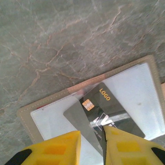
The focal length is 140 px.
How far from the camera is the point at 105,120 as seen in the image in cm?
15.1

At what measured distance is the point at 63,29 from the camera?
5.36 inches

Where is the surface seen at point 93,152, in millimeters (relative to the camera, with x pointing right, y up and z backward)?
(14, -84, -160)

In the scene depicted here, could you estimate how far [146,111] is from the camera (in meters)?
0.159

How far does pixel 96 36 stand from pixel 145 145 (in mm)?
111

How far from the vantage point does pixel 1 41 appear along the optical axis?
0.133 metres

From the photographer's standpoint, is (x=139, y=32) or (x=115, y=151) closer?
(x=115, y=151)

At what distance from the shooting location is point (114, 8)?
5.38 inches

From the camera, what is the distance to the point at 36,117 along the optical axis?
0.150 meters

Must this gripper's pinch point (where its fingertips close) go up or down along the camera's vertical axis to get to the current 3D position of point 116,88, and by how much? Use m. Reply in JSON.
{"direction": "up", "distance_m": 0.028}

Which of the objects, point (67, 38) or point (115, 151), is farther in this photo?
point (67, 38)

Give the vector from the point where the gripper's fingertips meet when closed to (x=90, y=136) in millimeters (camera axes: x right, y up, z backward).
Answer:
(3, -29, -64)

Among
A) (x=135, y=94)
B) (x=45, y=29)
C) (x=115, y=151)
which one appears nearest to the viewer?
(x=115, y=151)

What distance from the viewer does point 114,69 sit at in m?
0.149

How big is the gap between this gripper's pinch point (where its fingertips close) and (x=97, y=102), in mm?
59

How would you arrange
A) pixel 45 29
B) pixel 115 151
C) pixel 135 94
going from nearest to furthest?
pixel 115 151
pixel 45 29
pixel 135 94

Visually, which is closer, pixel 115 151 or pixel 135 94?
pixel 115 151

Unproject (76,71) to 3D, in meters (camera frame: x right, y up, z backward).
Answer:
(-0.006, 0.011, -0.145)

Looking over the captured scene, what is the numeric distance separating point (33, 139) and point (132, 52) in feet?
0.486

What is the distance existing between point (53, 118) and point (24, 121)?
1.22 inches

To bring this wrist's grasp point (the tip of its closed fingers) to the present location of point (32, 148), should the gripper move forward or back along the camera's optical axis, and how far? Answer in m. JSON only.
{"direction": "back", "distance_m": 0.027}

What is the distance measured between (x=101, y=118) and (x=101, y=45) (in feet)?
0.264

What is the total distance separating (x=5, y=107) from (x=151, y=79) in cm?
16.6

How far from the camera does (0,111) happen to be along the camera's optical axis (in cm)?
14.6

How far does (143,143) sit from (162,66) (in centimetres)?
11.9

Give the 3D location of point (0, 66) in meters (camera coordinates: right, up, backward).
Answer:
(-0.081, 0.016, -0.137)

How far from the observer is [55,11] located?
0.132 metres
